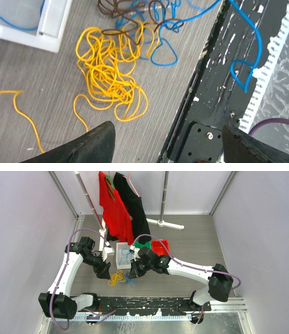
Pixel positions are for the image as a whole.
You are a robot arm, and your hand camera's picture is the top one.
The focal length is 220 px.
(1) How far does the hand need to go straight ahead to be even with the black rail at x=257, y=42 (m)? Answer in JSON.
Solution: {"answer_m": 0.222}
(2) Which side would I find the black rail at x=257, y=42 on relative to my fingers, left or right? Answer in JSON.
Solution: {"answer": "right"}
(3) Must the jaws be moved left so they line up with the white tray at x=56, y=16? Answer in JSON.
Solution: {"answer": true}
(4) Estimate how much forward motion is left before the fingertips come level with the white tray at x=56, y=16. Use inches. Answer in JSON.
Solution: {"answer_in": 5.0}
